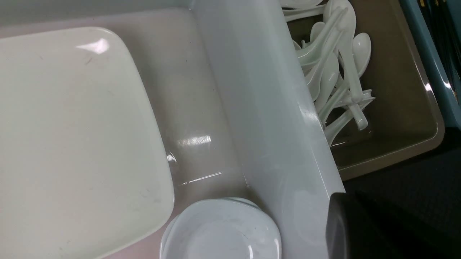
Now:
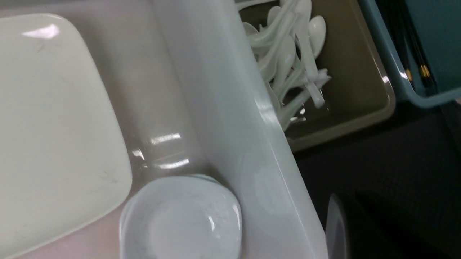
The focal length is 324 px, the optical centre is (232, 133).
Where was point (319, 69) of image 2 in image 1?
[363, 89]
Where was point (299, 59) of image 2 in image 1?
[342, 78]
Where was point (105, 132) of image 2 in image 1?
[148, 150]
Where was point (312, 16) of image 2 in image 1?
[356, 33]
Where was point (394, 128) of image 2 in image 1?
[436, 151]
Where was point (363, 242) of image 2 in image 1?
on the gripper
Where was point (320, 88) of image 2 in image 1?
[363, 109]
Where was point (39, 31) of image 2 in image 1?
[89, 45]
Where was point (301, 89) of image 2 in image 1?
[344, 109]
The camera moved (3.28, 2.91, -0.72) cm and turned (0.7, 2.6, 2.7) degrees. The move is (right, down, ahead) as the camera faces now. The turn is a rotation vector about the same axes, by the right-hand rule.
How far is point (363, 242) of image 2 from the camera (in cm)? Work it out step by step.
In image 1: it moves with the camera, so can't triangulate
Estimated depth ≈ 8.9 cm
